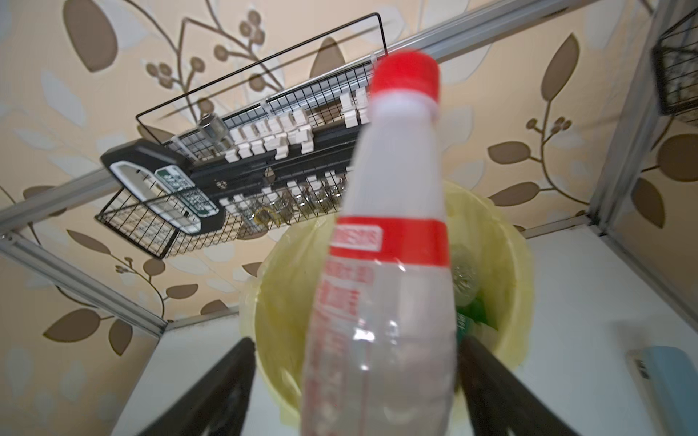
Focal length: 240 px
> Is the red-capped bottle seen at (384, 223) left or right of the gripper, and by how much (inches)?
0.5 in to the right
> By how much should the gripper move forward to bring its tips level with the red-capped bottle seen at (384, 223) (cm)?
2.8 cm
